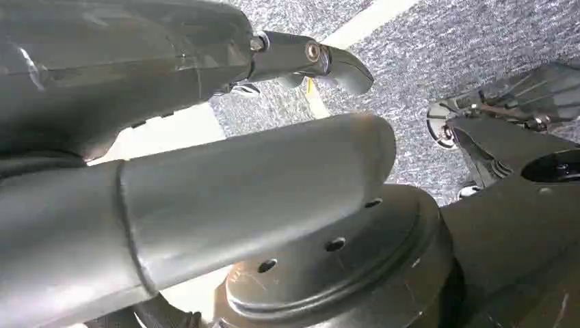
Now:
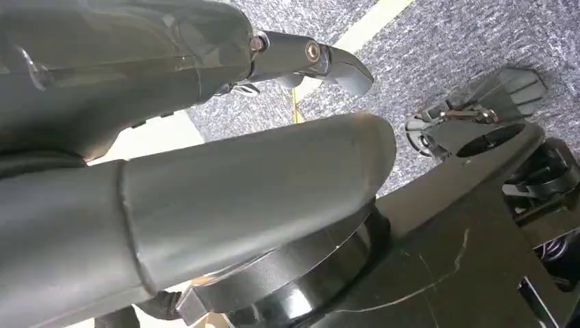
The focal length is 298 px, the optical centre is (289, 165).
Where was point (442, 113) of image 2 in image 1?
[473, 105]
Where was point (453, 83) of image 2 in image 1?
[490, 72]
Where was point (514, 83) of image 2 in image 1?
[561, 82]
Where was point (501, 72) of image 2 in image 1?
[548, 67]
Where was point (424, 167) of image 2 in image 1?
[438, 157]
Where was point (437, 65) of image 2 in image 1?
[476, 51]
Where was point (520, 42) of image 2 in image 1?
[578, 36]
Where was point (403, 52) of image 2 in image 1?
[441, 30]
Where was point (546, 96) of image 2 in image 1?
out of view
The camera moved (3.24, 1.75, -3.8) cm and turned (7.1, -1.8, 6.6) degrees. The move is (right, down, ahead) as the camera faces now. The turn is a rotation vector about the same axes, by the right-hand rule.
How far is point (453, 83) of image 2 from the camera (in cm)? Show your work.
Match in image 1: (490, 72)
Lens distortion: small
Corrected for the turn = (490, 72) rotated by (-7.1, 1.8, -6.6) degrees = (487, 87)
Parallax in x = 487 - 453 = 34 px
Pixels from centre = 487 - 289 = 198 px
Depth = (focal length · move right - pixels from centre · move ahead) / parallax = (298 · 3.24 - 198 · (-3.8)) / 34 = (965.52 - (-752.4)) / 34 = 1717.92 / 34 = 50.5 cm
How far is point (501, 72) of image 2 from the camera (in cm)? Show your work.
Match in image 1: (548, 67)
Lens distortion: small
Corrected for the turn = (548, 67) rotated by (-7.1, 1.8, -6.6) degrees = (543, 75)
Parallax in x = 543 - 501 = 42 px
Pixels from centre = 543 - 289 = 254 px
Depth = (focal length · move right - pixels from centre · move ahead) / parallax = (298 · 3.24 - 254 · (-3.8)) / 42 = (965.52 - (-965.2)) / 42 = 1930.72 / 42 = 46.0 cm
